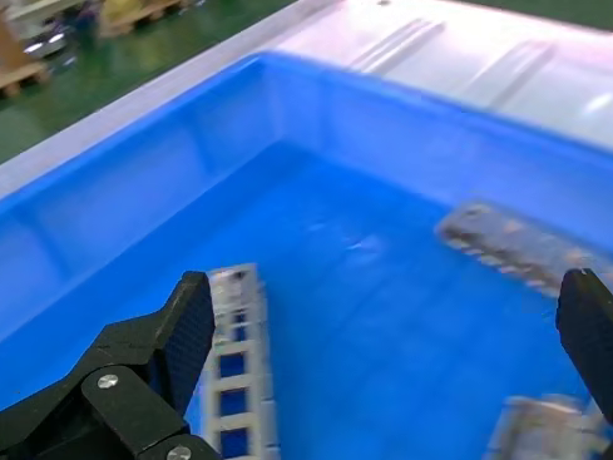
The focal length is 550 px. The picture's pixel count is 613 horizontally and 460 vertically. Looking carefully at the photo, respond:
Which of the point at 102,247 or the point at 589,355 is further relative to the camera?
the point at 102,247

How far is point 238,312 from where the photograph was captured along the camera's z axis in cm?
33.1

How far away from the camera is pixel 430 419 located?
10.76 inches

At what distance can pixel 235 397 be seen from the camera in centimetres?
29.0

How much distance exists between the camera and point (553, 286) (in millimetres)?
314

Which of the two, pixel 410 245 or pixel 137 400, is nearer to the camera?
pixel 137 400

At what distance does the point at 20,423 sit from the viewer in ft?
0.327

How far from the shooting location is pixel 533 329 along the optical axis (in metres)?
0.302

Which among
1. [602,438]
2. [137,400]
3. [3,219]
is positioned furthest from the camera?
[3,219]

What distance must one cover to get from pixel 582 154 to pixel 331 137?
0.201 m

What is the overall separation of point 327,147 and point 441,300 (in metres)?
0.178

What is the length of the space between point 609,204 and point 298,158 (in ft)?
0.814

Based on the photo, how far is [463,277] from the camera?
0.340m

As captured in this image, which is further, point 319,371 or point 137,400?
point 319,371

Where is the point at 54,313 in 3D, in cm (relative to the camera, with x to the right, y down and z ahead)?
(-16.7, 5.7, 37.6)

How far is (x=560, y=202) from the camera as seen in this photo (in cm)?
32.4

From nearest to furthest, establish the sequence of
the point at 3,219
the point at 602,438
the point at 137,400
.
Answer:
the point at 137,400 → the point at 602,438 → the point at 3,219

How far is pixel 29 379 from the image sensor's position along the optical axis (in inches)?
13.35

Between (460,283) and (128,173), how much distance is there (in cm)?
24.0

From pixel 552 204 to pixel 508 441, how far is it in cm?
15.6

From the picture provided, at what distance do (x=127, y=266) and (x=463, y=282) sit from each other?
235mm

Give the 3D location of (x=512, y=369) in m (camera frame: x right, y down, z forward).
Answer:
(0.112, 0.076, 0.285)

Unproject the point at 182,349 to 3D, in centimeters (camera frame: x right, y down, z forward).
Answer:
(-3.0, 2.9, 13.3)
